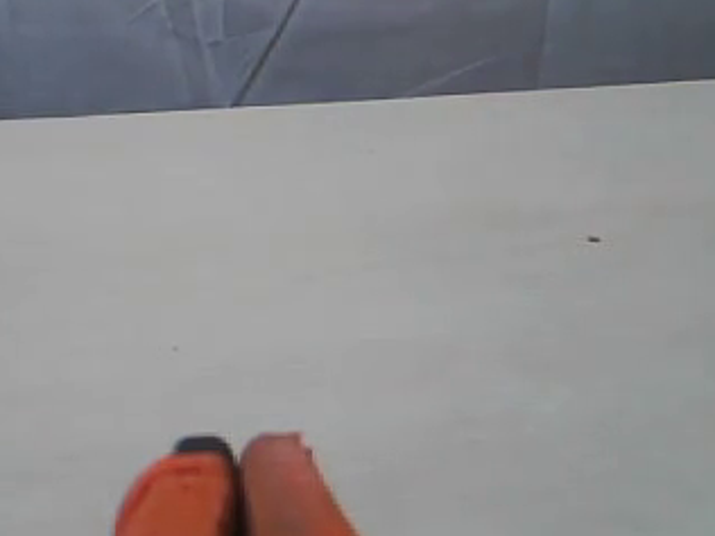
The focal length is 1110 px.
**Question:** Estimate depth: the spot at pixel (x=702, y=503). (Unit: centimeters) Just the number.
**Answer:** 41.3

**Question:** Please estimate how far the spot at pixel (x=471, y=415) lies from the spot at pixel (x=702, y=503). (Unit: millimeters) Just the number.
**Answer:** 86

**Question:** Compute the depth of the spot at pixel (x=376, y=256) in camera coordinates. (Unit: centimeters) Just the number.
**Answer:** 54.8

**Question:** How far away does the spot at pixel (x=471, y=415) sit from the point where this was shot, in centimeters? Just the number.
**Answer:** 44.6

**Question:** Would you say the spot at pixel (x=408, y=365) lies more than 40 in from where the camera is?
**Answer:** no

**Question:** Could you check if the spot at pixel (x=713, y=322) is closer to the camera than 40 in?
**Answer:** yes

